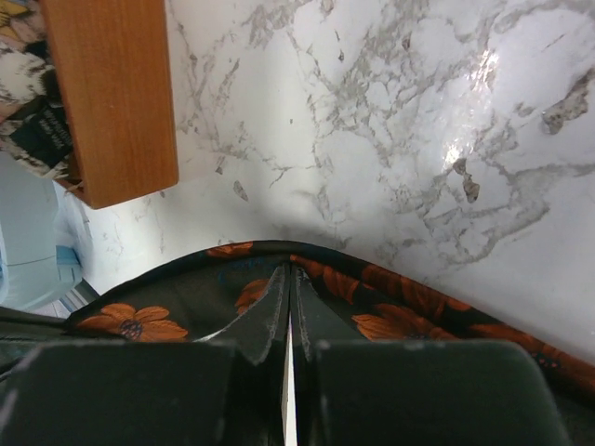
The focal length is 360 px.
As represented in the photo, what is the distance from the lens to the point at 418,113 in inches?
4.21

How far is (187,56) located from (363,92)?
0.092 metres

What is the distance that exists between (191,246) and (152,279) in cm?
7.4

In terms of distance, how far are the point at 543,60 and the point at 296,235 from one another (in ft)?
0.342

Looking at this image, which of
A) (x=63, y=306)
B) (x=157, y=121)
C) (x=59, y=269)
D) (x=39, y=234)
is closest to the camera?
(x=157, y=121)

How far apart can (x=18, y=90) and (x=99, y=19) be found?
4.3 centimetres

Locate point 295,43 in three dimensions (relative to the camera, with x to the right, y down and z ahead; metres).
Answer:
(0.000, -0.063, 0.125)

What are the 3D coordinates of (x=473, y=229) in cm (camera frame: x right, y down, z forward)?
(5.3, 0.2, 10.9)

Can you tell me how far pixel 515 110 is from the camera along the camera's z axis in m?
0.091

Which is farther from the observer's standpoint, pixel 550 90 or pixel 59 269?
pixel 59 269

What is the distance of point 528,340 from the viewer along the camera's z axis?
0.352ft

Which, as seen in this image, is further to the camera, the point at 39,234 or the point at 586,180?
the point at 39,234

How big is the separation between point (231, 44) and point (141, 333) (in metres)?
0.121

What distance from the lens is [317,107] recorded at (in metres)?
0.129

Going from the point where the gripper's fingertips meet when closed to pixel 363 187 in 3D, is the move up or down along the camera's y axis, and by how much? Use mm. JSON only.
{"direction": "up", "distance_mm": 34}

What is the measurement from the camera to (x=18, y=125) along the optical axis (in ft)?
0.471

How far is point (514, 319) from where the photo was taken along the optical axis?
0.110m

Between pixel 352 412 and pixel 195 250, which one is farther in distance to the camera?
pixel 195 250

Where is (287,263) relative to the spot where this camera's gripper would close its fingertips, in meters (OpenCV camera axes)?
(-0.001, -0.005, -0.003)

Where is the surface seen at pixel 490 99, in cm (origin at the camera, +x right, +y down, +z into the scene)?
(5.1, -3.2, 9.4)

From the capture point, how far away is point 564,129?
8.6cm

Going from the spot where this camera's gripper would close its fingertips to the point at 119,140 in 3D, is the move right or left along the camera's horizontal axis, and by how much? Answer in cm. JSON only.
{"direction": "left", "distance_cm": 8.0}

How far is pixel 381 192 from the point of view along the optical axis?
12.5cm

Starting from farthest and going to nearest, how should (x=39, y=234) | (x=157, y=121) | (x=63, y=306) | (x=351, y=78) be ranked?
1. (x=63, y=306)
2. (x=39, y=234)
3. (x=157, y=121)
4. (x=351, y=78)

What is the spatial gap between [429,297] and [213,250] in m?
0.086

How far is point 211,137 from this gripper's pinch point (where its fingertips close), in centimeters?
7.6

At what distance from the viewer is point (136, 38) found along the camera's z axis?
0.513 feet
